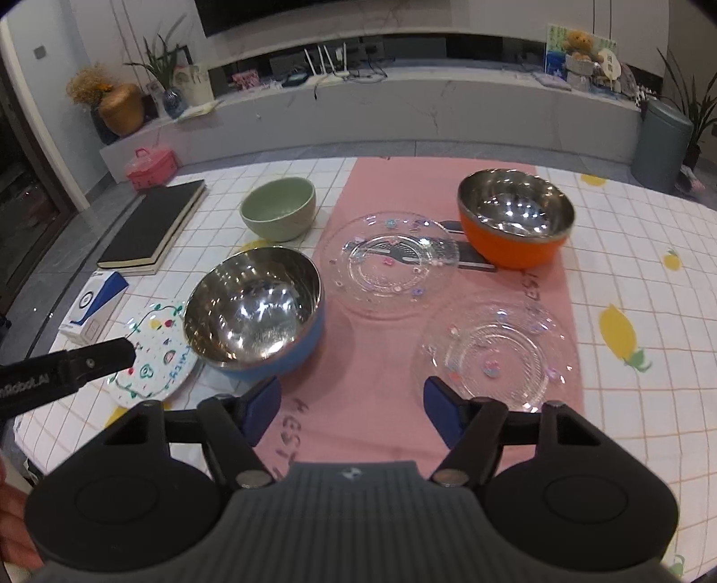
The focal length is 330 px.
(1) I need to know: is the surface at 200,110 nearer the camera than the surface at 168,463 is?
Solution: no
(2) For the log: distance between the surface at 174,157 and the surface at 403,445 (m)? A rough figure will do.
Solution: 1.98 m
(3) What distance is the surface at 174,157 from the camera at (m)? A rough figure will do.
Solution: 1.62 m
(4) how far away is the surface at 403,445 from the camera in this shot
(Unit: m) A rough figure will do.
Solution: 0.25 m
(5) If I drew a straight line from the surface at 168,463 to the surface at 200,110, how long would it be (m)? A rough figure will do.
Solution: 1.86 m
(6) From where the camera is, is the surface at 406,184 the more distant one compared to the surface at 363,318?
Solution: yes
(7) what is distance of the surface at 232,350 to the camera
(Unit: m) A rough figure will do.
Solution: 0.29 m
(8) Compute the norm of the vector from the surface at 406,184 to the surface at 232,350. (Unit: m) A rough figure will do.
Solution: 0.33 m
